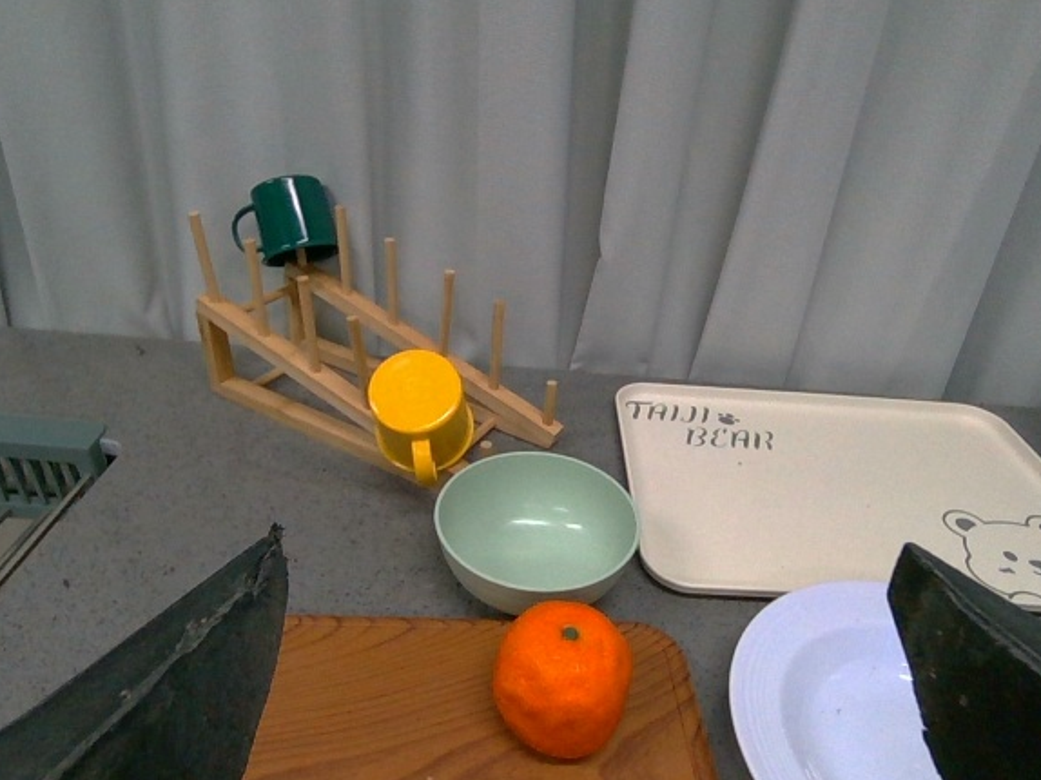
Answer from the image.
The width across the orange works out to 6.7 centimeters.
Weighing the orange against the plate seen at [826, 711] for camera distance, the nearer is the orange.
